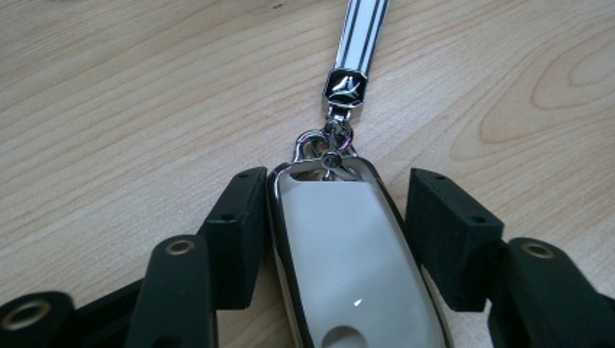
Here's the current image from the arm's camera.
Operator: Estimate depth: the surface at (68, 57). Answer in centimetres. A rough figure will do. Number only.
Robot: 14
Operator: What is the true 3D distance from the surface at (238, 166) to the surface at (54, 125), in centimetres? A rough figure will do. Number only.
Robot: 8
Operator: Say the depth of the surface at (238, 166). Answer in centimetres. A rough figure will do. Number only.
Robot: 12
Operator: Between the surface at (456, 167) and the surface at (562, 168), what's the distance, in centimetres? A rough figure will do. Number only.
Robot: 4
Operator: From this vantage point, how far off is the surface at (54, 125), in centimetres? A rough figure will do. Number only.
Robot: 13
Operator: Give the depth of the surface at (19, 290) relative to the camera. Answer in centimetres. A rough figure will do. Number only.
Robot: 10
